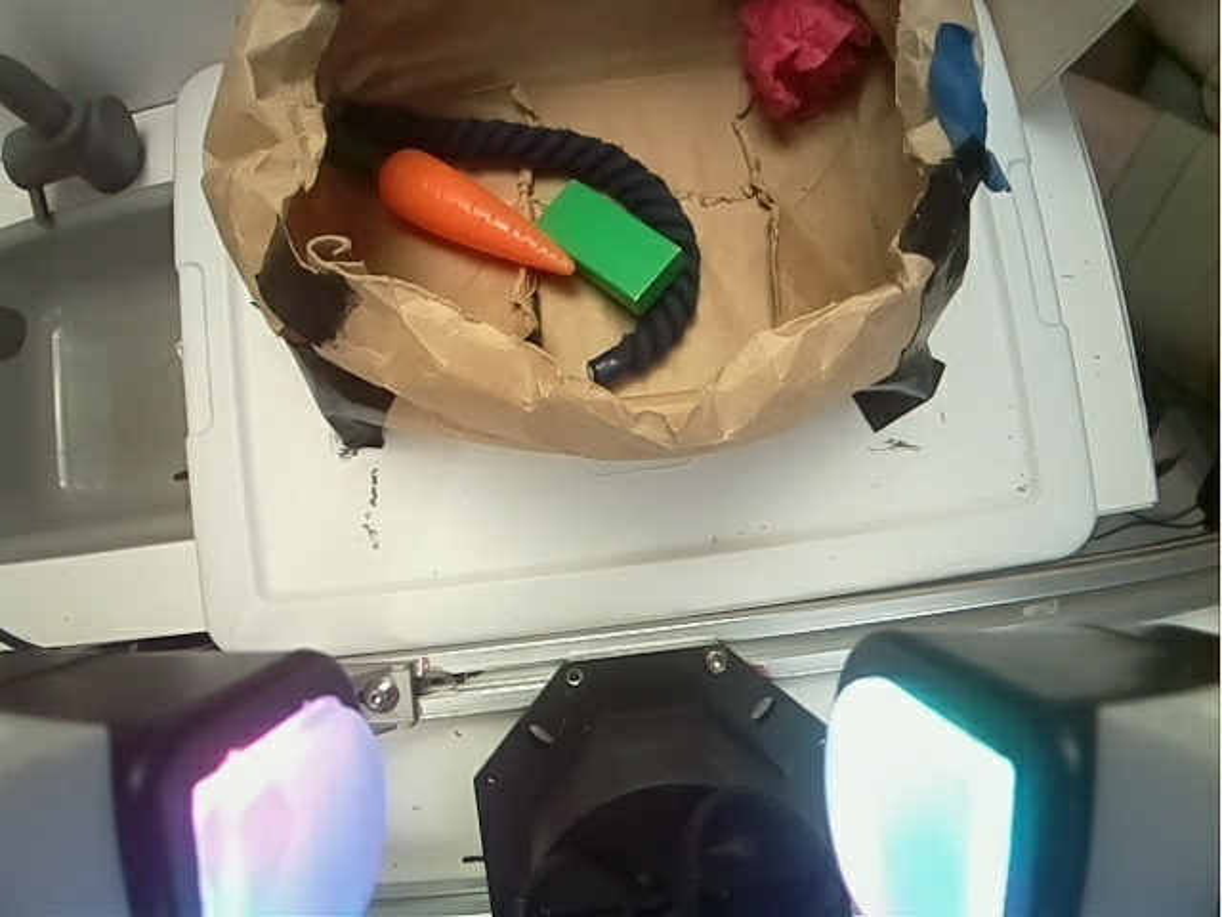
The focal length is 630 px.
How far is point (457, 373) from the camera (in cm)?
16.2
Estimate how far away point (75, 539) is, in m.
0.29
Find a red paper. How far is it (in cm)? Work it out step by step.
Position in the image: (802, 48)
Opposite edges: (743, 62), (860, 62)
Size in pixels = 860 - 743 = 117 px
True size ≈ 4.9 cm
Depth = focal length · true size / size in pixels = 630 · 4.9 / 117 = 26.4 cm
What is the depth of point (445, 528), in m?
0.28
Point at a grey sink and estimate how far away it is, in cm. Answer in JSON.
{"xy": [77, 383], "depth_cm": 29.5}
